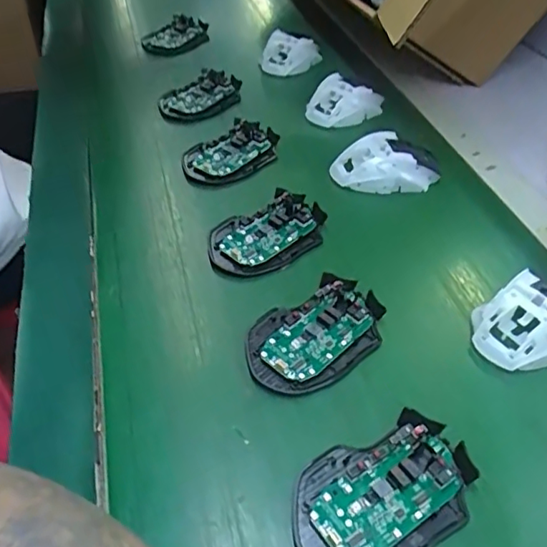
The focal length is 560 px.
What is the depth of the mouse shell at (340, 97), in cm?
67.9
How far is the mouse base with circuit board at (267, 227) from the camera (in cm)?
49.5
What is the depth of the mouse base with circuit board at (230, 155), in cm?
59.4
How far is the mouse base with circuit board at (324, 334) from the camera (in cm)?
41.3
